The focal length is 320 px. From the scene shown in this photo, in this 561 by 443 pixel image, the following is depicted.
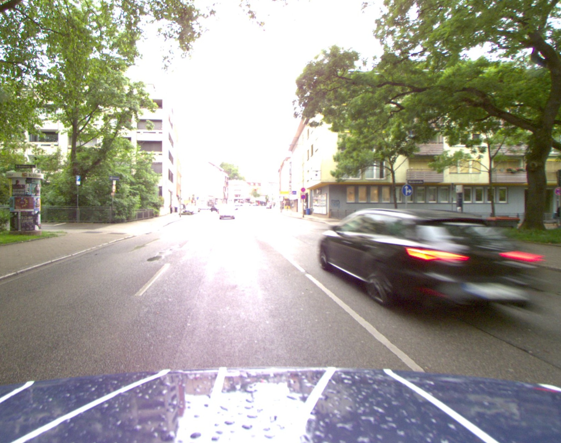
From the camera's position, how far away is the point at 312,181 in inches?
1632

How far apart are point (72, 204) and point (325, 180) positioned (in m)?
24.0

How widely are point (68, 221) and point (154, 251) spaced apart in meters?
16.8

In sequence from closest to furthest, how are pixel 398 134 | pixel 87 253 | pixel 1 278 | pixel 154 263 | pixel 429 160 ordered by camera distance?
pixel 1 278, pixel 154 263, pixel 87 253, pixel 398 134, pixel 429 160

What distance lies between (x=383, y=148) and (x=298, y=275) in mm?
18929

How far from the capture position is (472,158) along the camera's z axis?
32.4 metres

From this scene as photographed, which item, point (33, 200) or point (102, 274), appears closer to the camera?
point (102, 274)

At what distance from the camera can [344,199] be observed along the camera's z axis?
3637 centimetres

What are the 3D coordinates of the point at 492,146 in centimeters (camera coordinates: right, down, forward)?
(1831, -679, 3222)

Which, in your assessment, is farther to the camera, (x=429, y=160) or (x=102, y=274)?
(x=429, y=160)

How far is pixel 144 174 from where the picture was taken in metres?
31.9

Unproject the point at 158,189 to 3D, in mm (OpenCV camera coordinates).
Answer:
(-15497, -4040, 38141)

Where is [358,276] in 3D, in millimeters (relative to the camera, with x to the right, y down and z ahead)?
(1251, 910, 5824)

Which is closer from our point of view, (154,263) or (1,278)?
(1,278)

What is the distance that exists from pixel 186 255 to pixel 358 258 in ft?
20.7

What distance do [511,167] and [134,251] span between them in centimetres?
3973

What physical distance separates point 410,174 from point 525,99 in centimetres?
1775

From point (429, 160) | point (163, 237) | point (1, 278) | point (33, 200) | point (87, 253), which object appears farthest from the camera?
point (429, 160)

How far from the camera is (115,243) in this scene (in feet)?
42.3

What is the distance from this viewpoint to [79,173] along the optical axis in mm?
22665

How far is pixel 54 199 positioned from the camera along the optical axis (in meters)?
22.4

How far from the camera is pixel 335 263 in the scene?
22.7 ft

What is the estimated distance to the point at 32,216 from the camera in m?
12.3
